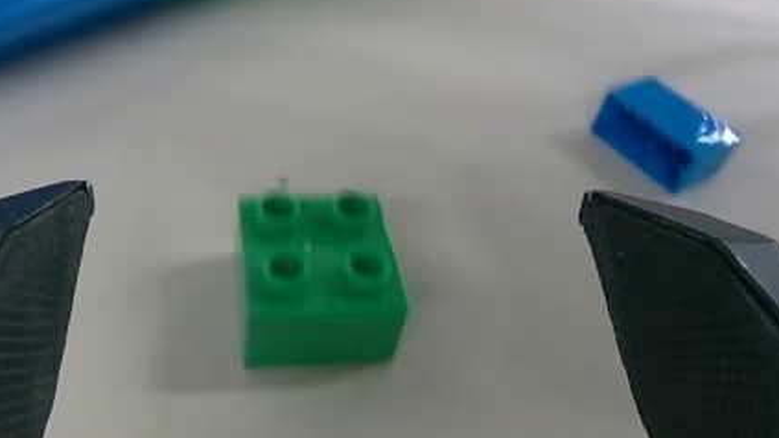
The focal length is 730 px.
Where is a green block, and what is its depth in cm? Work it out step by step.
Location: (321, 276)
Opposite edges: (321, 196), (328, 365)
Apparent size = √((328 − 321)² + (365 − 196)²) = 169 px
Real size ≈ 3.5 cm
Distance = focal length × real size ÷ apparent size = 730 × 3.5 ÷ 169 = 15.1 cm
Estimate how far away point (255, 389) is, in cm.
13.8
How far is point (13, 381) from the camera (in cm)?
7.3
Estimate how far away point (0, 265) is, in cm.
7.1
